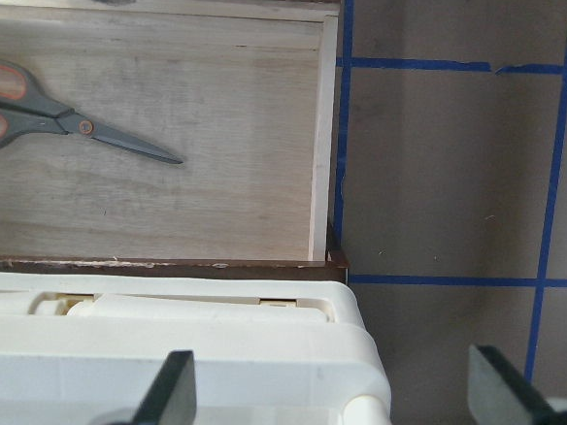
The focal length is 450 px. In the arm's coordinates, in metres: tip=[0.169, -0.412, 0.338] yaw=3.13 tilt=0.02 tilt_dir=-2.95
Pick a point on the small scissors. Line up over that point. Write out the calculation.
Small scissors: pixel (17, 109)
Spot straight below the gripper: (311, 264)
Error right in the image ≈ -0.224 m
Error up in the image ≈ 0.110 m
Image right, in the arm's axes = (cos(yaw), sin(yaw)) = (cos(3.13), sin(3.13)) = (-1.000, 0.012)
Image up, in the arm's axes = (-sin(yaw), cos(yaw)) = (-0.012, -1.000)
Move = error right × image right + error up × image up = -0.224 × (-1.000, 0.012) + 0.110 × (-0.012, -1.000) = (0.223, -0.113) m
Goal = tip + move = (0.169, -0.412) + (0.223, -0.113) = (0.392, -0.525) m
Length of the move = √(0.223² + (-0.113)²) = 0.250 m
Lined up before moving (within 0.02 m)? 0.250 ≥ 0.02, so no
